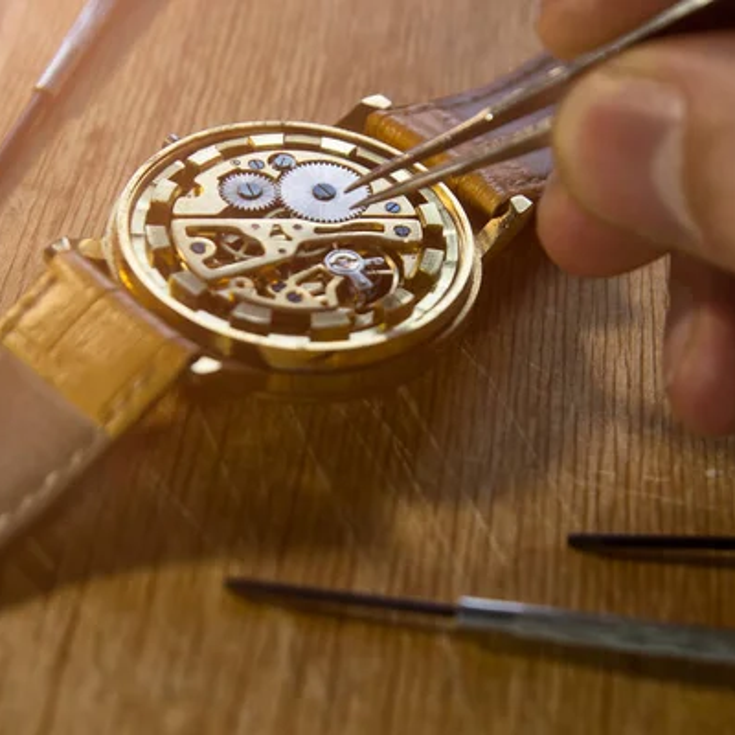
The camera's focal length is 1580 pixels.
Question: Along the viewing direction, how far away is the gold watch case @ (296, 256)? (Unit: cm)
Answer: 14.9cm

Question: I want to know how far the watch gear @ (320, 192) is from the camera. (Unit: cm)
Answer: 15.5cm

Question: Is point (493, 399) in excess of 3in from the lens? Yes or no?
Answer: yes

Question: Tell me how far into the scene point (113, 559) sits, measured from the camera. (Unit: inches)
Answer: 5.4in

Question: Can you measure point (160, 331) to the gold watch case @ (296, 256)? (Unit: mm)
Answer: 17mm

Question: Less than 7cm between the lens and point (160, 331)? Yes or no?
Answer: no

